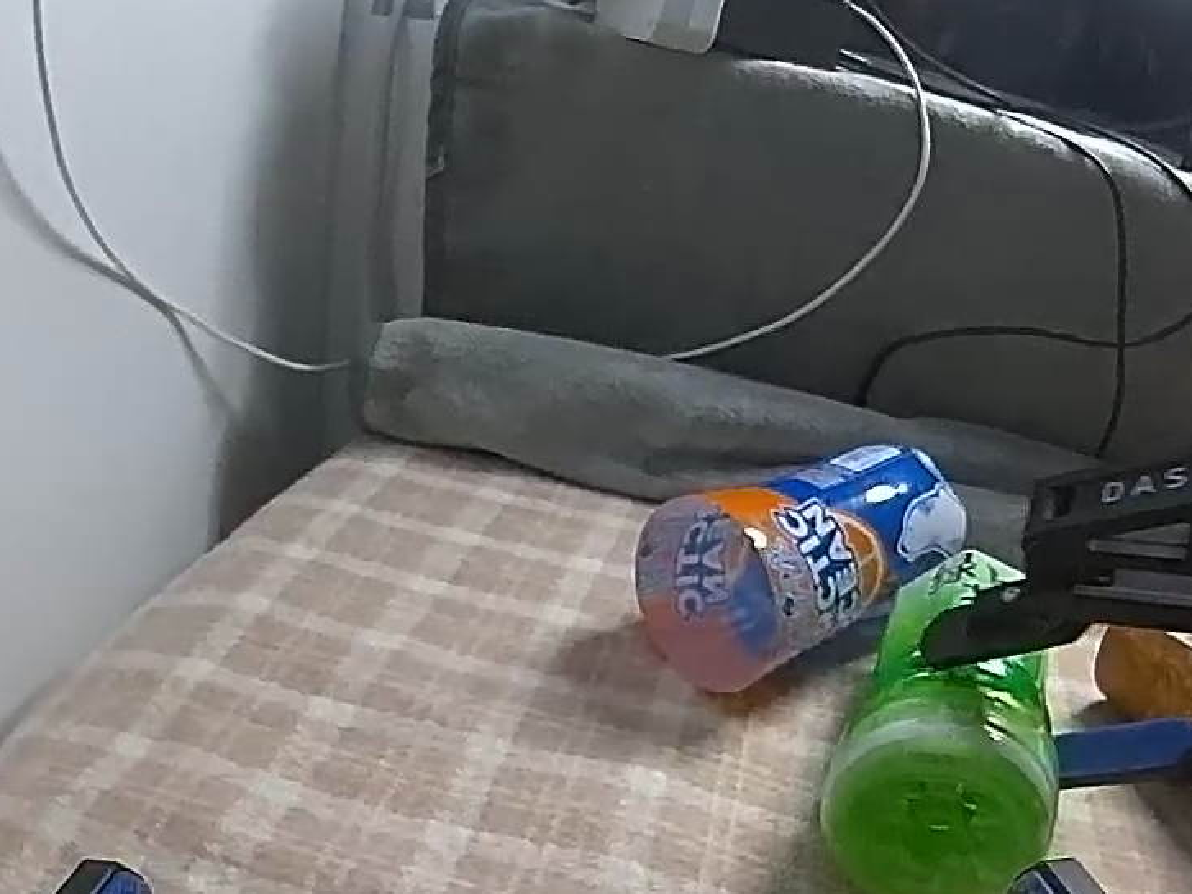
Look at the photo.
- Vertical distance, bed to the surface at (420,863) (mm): 0
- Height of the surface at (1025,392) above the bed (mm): 78
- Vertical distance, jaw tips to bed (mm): 108
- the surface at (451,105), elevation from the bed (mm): 155
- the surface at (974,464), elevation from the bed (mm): 45
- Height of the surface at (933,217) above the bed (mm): 147
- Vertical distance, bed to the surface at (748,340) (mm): 67
